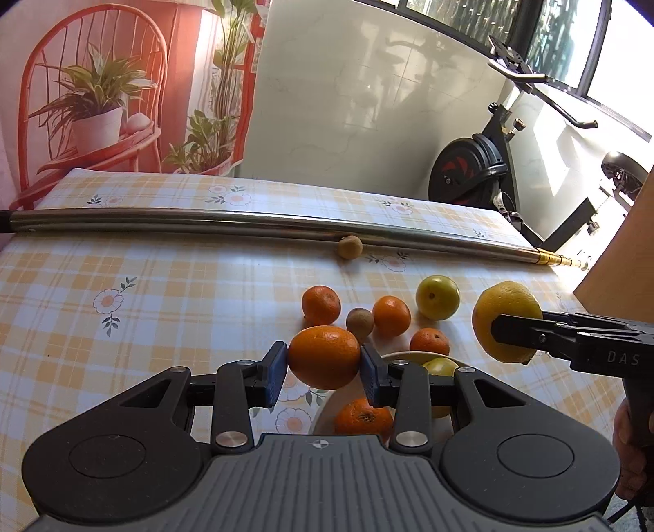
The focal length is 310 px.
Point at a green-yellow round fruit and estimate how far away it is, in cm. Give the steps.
Position in the image: (437, 297)
Edges: (437, 275), (437, 321)
Size in the image = 321 − 275 = 46 px
True size ≈ 4.7 cm
Depth = focal length × true size ÷ size in the image = 310 × 4.7 ÷ 46 = 31.7 cm
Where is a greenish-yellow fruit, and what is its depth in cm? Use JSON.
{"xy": [440, 365], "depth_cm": 20.9}
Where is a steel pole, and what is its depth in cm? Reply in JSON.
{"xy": [204, 221], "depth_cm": 31.6}
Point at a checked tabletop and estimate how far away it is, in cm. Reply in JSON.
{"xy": [164, 295], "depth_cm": 25.4}
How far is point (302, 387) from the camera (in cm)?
22.4
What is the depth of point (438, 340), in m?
0.251
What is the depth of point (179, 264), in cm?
28.6
